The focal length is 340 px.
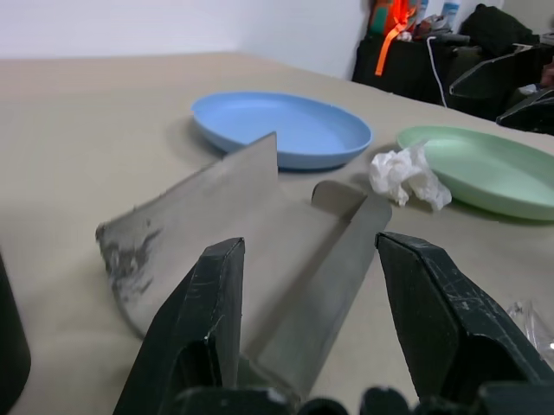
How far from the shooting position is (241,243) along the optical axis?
0.363ft

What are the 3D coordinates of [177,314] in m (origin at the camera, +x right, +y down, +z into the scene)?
(-0.019, 0.020, 0.066)

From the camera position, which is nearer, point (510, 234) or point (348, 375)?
point (348, 375)

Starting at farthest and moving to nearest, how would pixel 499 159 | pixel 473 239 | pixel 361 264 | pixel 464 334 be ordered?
pixel 499 159, pixel 473 239, pixel 361 264, pixel 464 334

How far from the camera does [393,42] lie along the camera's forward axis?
107.7 centimetres

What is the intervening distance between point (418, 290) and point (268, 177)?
17.6 centimetres

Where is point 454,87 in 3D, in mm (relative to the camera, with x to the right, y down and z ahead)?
(138, -95, 264)

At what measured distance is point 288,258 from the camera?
0.20 metres

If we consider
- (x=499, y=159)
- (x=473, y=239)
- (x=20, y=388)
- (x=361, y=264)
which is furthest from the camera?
(x=499, y=159)

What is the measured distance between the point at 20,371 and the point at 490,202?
12.23 inches

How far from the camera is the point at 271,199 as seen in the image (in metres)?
0.24

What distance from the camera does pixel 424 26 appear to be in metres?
1.09

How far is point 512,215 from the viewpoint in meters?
0.28

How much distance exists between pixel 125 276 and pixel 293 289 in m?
0.08

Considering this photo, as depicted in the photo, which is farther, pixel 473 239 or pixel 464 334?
pixel 473 239

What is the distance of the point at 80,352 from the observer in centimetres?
13.8

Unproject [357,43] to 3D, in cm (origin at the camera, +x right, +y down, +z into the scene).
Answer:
(26.5, -55.5, 113.3)

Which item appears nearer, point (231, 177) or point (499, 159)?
point (231, 177)

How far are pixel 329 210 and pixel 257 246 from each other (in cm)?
7.3

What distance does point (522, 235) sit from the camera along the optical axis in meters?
0.27

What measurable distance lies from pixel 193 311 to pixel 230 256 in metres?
0.02

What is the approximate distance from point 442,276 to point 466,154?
0.38m

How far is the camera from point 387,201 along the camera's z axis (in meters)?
0.25
